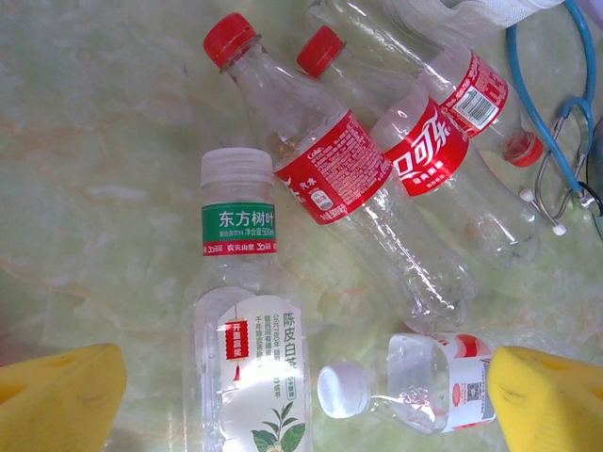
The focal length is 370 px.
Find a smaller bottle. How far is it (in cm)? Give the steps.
Pixel: (421, 381)
Edge pixels: (445, 333), (448, 432)
Size in pixels = sqrt((448 - 445)^2 + (432 - 333)^2) = 99 px
True size ≈ 6.2 cm
Depth = focal length * true size / size in pixels = 370 * 6.2 / 99 = 23.2 cm
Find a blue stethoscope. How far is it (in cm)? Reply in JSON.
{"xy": [578, 107], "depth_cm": 45.0}
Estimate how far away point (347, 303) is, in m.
0.275
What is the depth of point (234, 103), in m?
0.248
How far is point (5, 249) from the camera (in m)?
0.185
